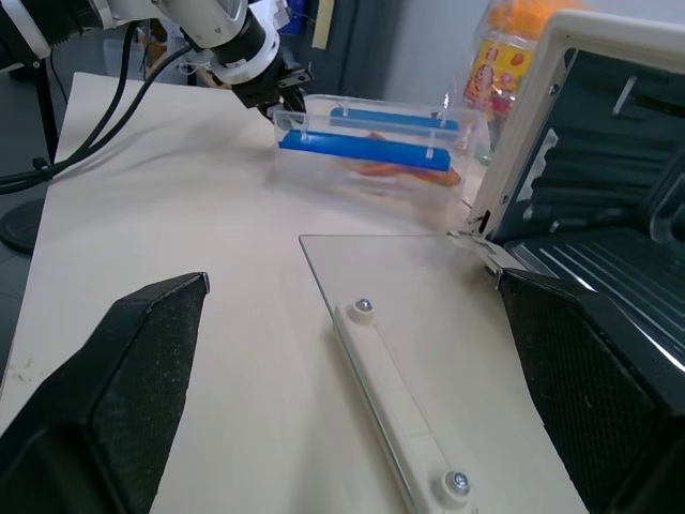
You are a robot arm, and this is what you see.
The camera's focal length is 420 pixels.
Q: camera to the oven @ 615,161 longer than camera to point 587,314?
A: Yes
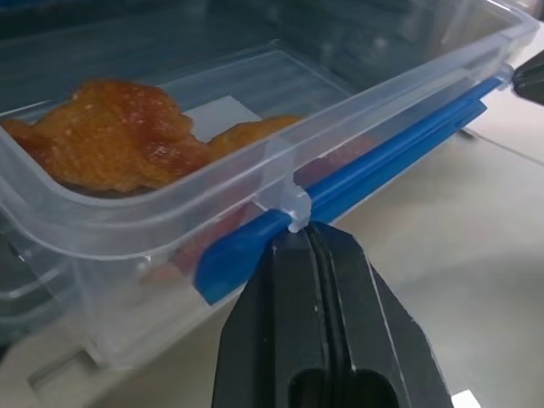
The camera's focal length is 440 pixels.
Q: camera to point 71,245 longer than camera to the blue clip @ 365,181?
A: No
